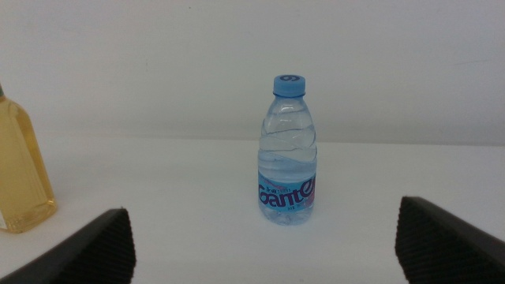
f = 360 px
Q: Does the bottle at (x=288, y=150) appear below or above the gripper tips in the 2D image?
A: above
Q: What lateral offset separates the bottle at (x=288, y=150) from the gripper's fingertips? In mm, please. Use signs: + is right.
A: +29
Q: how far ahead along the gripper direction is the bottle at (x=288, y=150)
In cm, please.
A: 22.4
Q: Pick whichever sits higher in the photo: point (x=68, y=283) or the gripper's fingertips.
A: the gripper's fingertips
